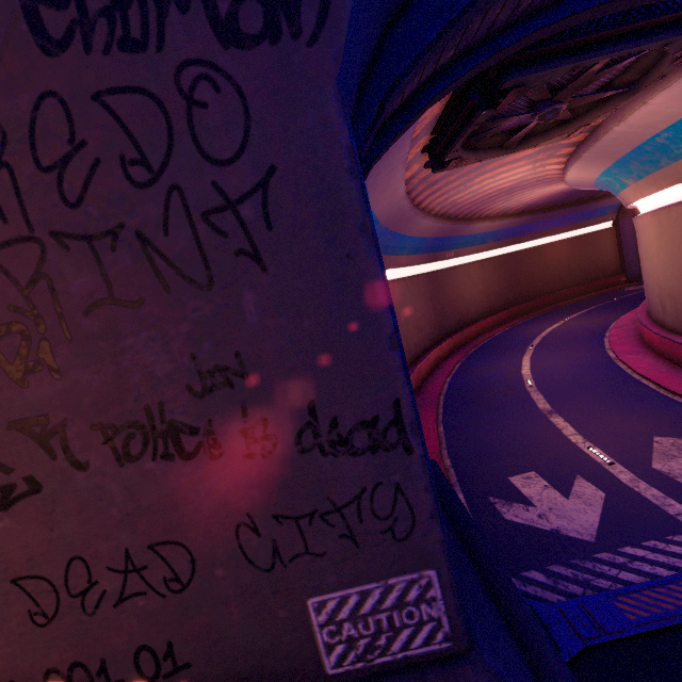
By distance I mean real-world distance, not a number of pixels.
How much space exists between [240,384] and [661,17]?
36.2ft

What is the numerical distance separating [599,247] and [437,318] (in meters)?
30.1

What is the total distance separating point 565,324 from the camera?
3153cm

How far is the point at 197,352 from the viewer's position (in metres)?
2.10

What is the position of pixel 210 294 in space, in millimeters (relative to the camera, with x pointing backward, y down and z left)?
(-2061, -280, 789)

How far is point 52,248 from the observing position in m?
2.01

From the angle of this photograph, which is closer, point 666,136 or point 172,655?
point 172,655

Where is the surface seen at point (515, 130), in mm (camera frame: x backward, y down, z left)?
(-12078, -7454, -6171)

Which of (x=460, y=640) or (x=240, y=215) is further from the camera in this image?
(x=460, y=640)

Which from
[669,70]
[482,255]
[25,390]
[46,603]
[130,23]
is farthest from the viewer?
[482,255]

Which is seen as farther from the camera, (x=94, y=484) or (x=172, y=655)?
(x=172, y=655)

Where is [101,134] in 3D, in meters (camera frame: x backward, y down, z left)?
(-1.95, -1.18, 1.36)

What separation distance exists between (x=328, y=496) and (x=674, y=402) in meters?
17.9

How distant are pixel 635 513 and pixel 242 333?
1174 centimetres

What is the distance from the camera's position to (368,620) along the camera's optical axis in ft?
7.66

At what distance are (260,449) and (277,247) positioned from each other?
126 centimetres

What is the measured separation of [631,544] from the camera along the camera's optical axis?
320 inches

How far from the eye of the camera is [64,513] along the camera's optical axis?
7.22 feet

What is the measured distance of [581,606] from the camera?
694 centimetres

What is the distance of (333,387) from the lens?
2.14 metres

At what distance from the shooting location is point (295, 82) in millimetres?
1936

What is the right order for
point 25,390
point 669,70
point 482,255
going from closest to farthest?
point 25,390
point 669,70
point 482,255

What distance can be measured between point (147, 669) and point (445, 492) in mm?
3942
